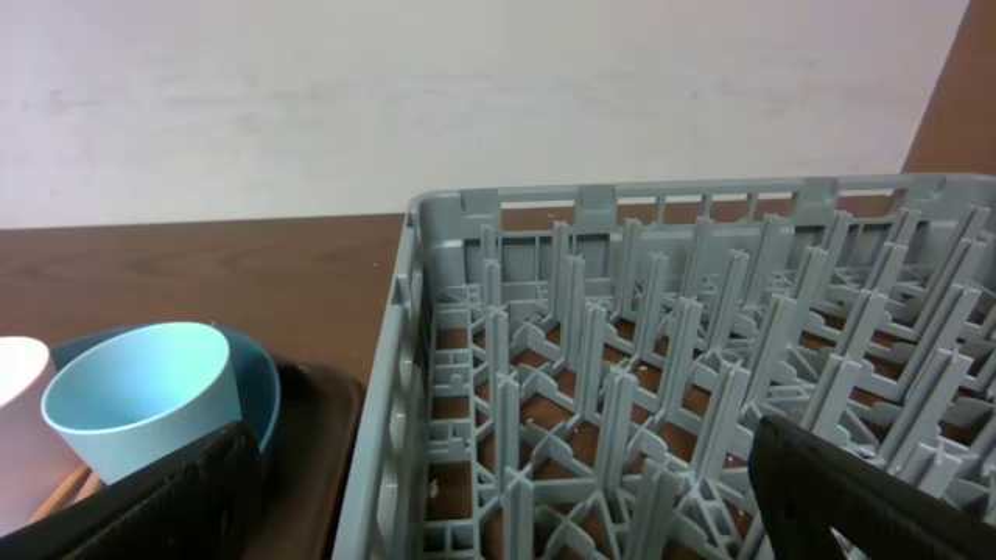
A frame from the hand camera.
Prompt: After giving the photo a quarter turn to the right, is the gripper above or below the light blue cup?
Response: Below

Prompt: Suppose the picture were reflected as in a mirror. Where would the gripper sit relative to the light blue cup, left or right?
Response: Left

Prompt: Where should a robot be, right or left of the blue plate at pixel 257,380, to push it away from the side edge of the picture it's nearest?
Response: Left

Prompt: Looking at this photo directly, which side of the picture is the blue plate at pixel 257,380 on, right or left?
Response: Left

